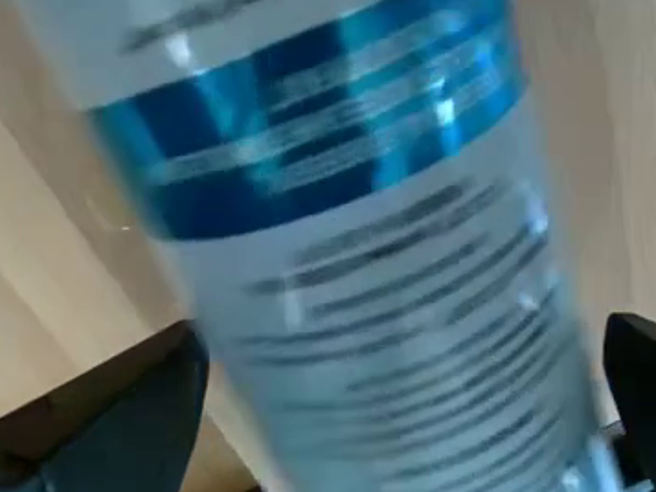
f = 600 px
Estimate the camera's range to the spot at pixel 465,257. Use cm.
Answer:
8.6 cm.
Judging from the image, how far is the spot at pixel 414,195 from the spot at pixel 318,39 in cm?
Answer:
2.4 cm.
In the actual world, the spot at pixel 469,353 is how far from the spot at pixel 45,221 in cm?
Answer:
11.6 cm.
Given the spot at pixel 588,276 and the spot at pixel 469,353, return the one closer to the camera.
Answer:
The spot at pixel 469,353.
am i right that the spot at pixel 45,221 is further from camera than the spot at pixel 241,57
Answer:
Yes.
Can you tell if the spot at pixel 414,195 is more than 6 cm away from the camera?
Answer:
Yes.
